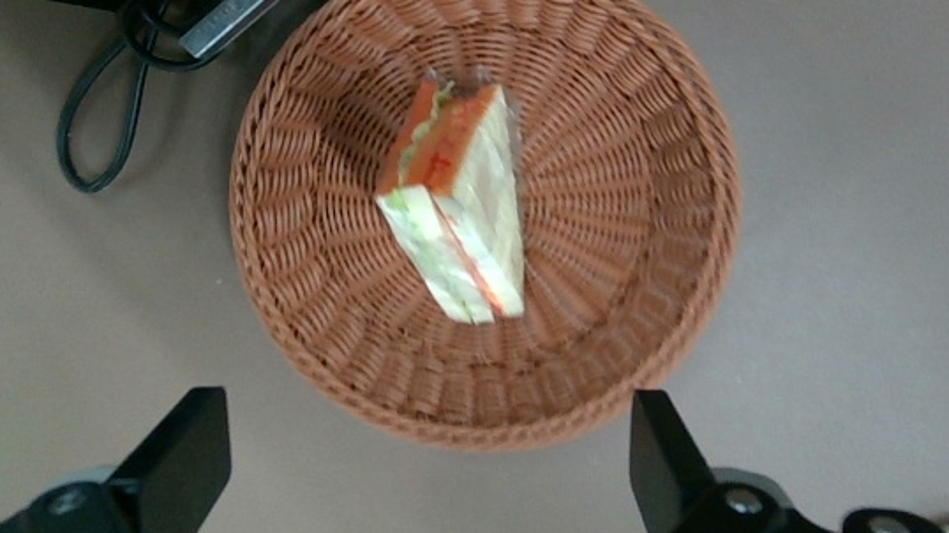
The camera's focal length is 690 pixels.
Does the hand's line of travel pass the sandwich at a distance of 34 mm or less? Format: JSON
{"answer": true}
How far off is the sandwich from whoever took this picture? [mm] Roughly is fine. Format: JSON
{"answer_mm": 318}
